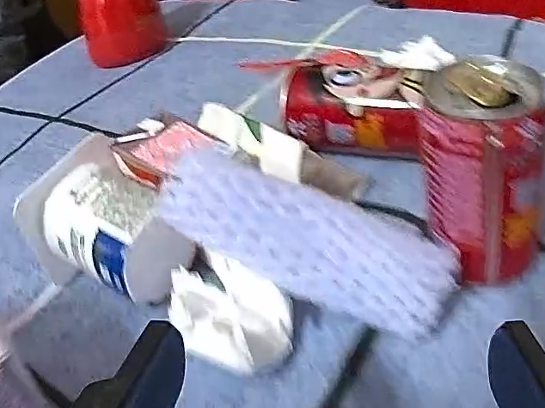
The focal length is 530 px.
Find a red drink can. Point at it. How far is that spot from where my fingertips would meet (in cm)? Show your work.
Where the fingertips would meet: at (336, 343), depth: about 12.9 cm
Red drink can: at (487, 179), depth: about 18.6 cm
Ahead = object depth - fingertip depth = 18.6 - 12.9 = 5.7 cm
Right of the fingertips: about 5.5 cm
Down from the fingertips: about -4.3 cm
Total distance = sqrt(ahead^2 + right^2 + down^2) = sqrt(5.7^2 + 5.5^2 + (-4.3)^2) = 9.0 cm
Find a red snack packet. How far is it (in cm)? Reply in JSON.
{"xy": [368, 86], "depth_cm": 27.9}
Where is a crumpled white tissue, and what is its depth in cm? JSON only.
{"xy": [234, 321], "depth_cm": 18.8}
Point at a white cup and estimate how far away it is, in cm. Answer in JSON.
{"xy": [96, 222], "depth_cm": 21.0}
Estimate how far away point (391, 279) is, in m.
0.196
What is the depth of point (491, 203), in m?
0.192
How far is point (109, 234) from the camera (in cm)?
20.6
